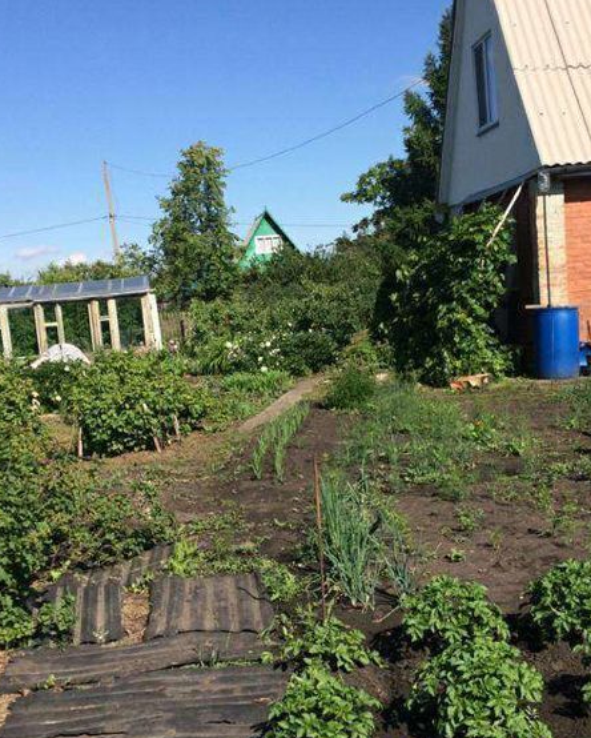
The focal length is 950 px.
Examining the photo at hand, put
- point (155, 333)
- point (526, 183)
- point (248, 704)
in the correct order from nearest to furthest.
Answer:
point (248, 704)
point (526, 183)
point (155, 333)

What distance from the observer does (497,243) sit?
42.6 feet

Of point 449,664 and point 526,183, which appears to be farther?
point 526,183

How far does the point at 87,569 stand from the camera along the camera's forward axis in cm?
624

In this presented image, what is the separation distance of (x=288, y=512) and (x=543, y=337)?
6451 millimetres

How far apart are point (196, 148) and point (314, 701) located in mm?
29553

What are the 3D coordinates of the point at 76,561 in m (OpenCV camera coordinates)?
(-1.43, 1.26, 6.29)

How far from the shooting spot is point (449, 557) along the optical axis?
583cm

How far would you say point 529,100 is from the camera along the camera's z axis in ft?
42.9

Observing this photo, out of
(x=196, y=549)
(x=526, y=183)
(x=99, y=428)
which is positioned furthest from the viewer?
(x=526, y=183)

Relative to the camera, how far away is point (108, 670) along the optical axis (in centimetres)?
484

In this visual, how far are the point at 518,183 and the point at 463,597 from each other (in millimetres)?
9977

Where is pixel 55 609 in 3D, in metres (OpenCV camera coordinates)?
(-1.34, 1.35, 5.37)

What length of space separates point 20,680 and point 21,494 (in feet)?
4.24

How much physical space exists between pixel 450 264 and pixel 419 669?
9.53 m

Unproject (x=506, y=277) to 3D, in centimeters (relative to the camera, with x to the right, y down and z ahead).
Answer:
(326, -141, 1454)

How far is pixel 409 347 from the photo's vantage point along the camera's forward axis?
45.5ft

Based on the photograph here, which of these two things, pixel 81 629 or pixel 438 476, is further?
pixel 438 476

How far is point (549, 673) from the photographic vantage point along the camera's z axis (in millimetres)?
4288

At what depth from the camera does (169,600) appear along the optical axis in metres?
5.62

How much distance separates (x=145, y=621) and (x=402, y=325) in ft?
29.9

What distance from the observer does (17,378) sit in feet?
34.1
